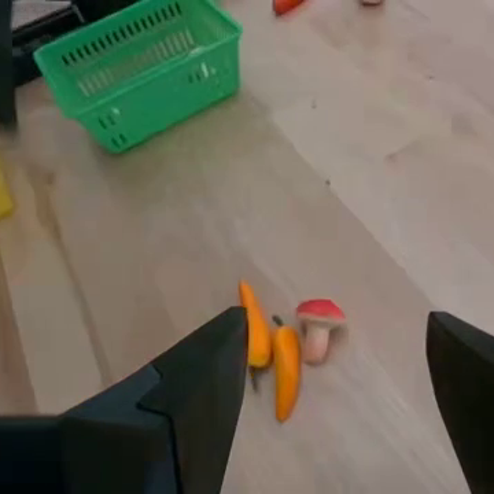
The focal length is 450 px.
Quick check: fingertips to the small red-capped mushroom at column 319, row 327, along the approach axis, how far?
0.124 meters

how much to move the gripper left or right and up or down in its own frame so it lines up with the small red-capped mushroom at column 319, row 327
0.001 meters left, 0.073 meters down

